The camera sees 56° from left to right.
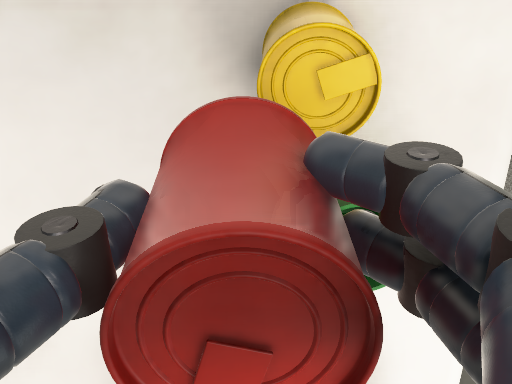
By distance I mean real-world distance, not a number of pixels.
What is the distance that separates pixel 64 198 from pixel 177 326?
0.258 m

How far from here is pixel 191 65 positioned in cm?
28.1

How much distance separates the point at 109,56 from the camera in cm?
28.0

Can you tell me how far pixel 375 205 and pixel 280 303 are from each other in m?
0.032

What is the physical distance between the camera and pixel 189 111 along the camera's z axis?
29.4 cm

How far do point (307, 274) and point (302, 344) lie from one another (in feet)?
0.059

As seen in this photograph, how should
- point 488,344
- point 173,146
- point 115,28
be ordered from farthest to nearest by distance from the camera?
1. point 115,28
2. point 173,146
3. point 488,344

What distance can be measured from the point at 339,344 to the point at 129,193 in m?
0.061

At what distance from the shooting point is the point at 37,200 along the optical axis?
32.8 centimetres

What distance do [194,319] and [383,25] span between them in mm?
222

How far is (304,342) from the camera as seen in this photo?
0.326 feet

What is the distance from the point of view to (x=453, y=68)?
27.5cm

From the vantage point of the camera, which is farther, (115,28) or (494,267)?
(115,28)

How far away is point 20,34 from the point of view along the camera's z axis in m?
0.277

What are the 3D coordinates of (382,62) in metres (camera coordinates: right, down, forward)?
(0.072, -0.074, 0.275)

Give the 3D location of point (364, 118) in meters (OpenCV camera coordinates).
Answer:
(0.048, -0.033, 0.214)

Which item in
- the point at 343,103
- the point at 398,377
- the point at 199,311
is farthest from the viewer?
the point at 398,377

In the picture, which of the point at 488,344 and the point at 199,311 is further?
the point at 199,311

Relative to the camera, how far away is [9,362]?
0.086m

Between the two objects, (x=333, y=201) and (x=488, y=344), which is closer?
(x=488, y=344)

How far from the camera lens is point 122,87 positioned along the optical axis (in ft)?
0.947

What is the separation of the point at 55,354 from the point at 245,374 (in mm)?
351

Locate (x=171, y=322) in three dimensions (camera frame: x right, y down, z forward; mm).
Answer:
(-17, 26, 96)
